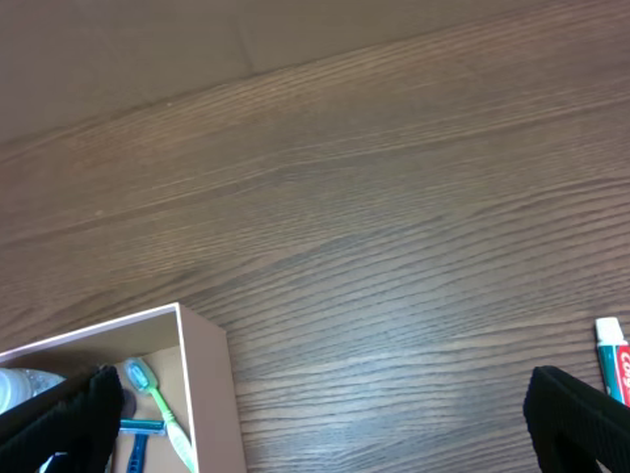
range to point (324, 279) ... 0.423 meters
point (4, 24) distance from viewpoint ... 0.432 meters
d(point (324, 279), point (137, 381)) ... 0.201 meters
